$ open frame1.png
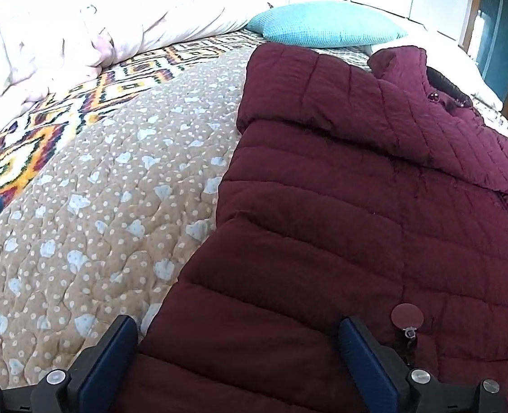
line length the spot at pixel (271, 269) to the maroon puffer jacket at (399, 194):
10.8 centimeters
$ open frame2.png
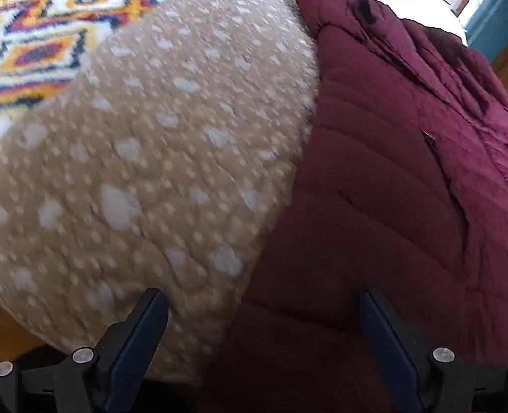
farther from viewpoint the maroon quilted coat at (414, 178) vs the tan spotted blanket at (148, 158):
The maroon quilted coat
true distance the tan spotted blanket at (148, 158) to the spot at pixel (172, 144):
1.4 centimeters
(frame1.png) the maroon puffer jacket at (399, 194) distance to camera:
16.5 centimeters
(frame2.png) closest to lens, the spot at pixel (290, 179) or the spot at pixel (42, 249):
The spot at pixel (42, 249)
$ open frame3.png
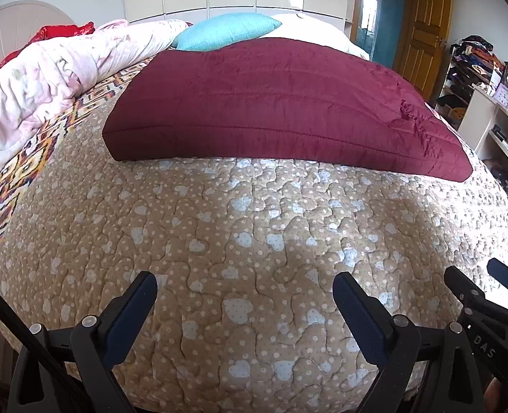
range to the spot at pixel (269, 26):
67.7 centimeters
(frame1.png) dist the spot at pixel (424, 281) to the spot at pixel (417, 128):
14.2 centimeters
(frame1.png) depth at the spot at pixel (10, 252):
12.6 centimeters
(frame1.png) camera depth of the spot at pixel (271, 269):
11.3 centimeters
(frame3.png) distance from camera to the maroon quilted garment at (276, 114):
19.4 centimeters
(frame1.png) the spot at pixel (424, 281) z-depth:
11.9 centimeters
